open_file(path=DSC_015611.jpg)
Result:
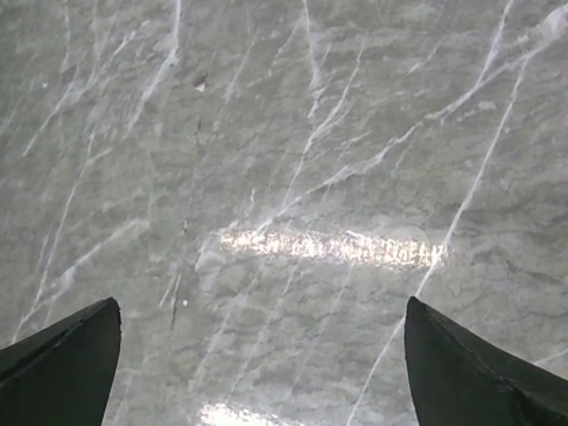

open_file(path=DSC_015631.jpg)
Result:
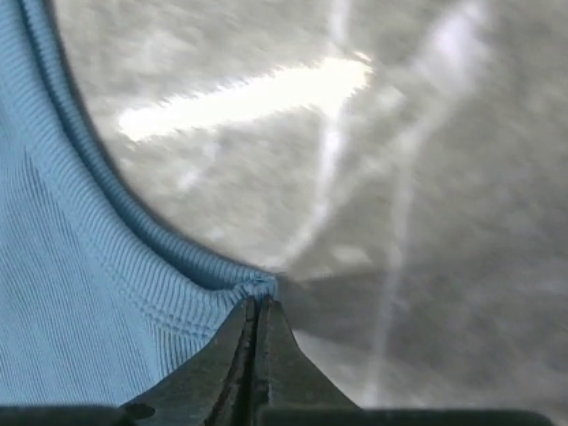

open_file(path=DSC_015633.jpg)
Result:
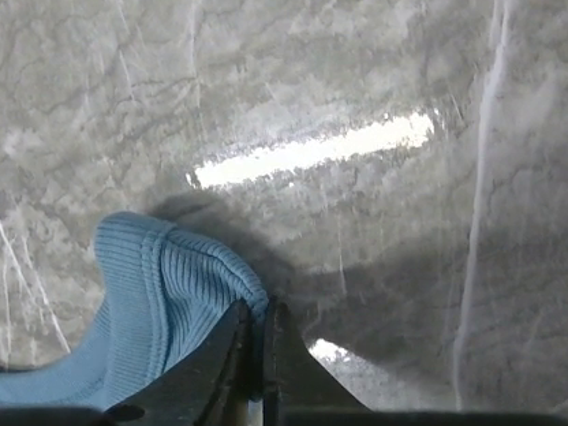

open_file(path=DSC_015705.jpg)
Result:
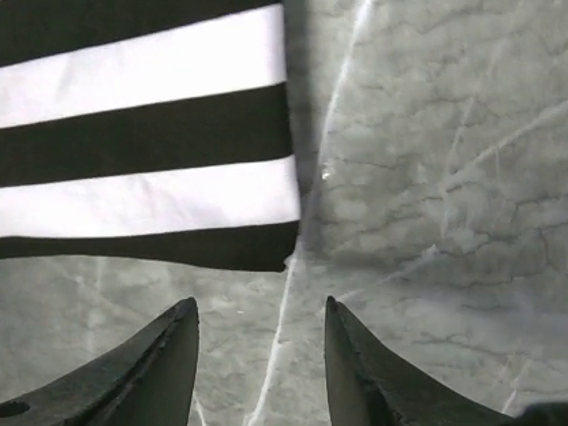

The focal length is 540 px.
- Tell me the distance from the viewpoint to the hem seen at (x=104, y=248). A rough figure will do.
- 180 mm
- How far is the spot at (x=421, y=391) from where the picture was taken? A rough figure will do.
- 83 mm
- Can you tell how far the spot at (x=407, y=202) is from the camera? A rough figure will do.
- 150 mm
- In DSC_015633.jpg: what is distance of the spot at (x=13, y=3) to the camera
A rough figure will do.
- 174 mm
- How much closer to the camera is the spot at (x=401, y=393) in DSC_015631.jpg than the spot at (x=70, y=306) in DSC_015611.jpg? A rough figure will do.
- 281 mm
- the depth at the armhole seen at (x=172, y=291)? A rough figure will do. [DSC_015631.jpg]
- 156 mm
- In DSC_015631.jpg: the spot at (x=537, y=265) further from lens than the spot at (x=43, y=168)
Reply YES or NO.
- NO
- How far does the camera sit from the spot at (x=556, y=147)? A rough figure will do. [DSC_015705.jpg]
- 130 mm
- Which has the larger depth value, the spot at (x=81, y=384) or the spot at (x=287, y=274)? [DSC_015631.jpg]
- The spot at (x=81, y=384)
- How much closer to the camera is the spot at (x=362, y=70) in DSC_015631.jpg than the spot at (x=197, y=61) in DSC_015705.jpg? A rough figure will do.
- 20 mm
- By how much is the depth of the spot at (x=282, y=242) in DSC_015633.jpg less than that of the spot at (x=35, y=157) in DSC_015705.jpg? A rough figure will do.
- 31 mm
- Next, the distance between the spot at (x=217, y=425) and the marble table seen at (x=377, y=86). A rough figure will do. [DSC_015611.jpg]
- 239 mm
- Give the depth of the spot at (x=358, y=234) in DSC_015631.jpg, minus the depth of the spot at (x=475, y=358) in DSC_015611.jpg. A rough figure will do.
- 39 mm
